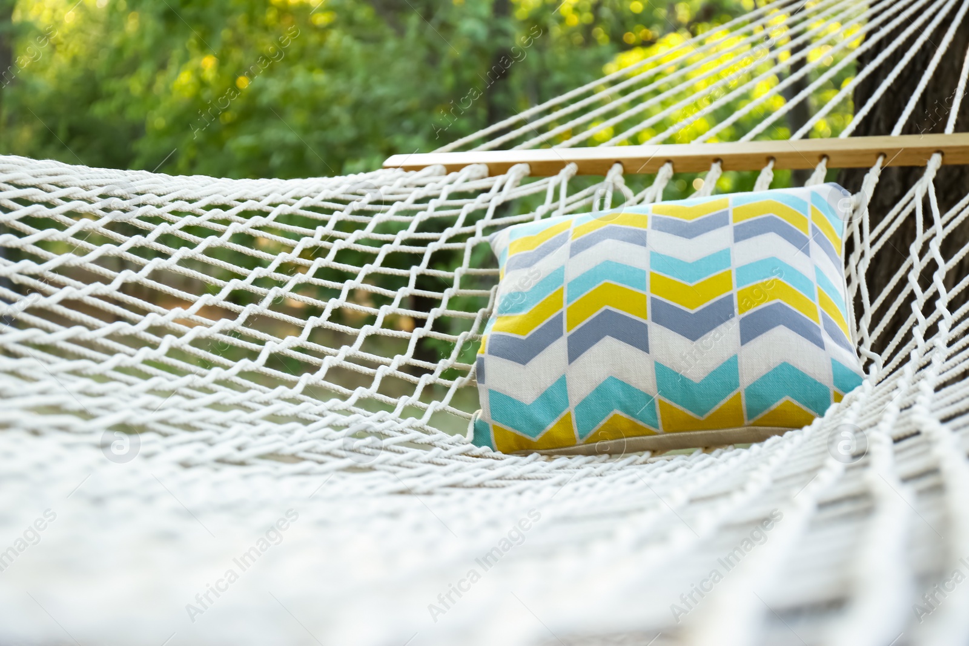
max dimension of the chevron pattern pillow at x=668, y=321:
43 cm
viewer distance to the chevron pattern pillow at x=668, y=321:
114 cm
